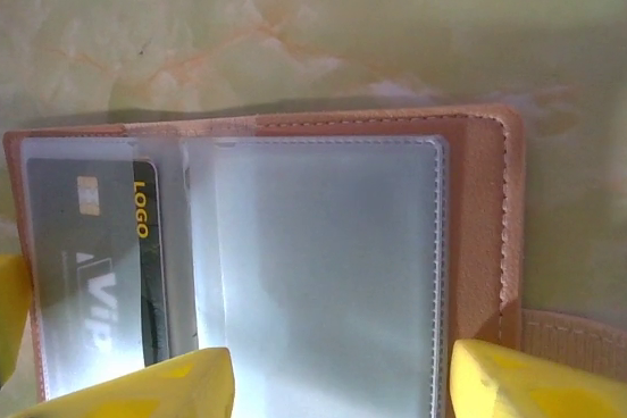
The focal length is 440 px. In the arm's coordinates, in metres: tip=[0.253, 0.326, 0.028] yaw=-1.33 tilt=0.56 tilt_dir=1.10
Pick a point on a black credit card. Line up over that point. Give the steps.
Black credit card: at (92, 259)
Spot straight below the gripper: (359, 347)
Gap right in the image ≈ -0.085 m
Gap up in the image ≈ 0.015 m
Image right, in the arm's axes = (cos(yaw), sin(yaw)) = (cos(-1.33), sin(-1.33)) = (0.238, -0.971)
Image up, in the arm's axes = (-sin(yaw), cos(yaw)) = (0.971, 0.238)
Move = gap right · image right + gap up · image up = -0.085 · (0.238, -0.971) + 0.015 · (0.971, 0.238) = (-0.006, 0.086) m
New position = tip + move = (0.253, 0.326) + (-0.006, 0.086) = (0.247, 0.412) m
Distance to move = √((-0.006)² + 0.086²) = 0.086 m
Lined up to begin with (within 0.02 m)? 0.086 ≥ 0.02, so no
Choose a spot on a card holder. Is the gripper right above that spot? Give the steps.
Card holder: at (319, 259)
Spot straight below the gripper: (359, 347)
Gap right in the image ≈ -0.009 m
Gap up in the image ≈ 0.020 m
Image right, in the arm's axes = (cos(yaw), sin(yaw)) = (cos(-1.33), sin(-1.33)) = (0.238, -0.971)
Image up, in the arm's axes = (-sin(yaw), cos(yaw)) = (0.971, 0.238)
Move = gap right · image right + gap up · image up = -0.009 · (0.238, -0.971) + 0.020 · (0.971, 0.238) = (0.017, 0.013) m
New position = tip + move = (0.253, 0.326) + (0.017, 0.013) = (0.270, 0.339) m
Distance to move = √(0.017² + 0.013²) = 0.021 m
Lined up (within 0.02 m)? 0.021 ≥ 0.02, so no
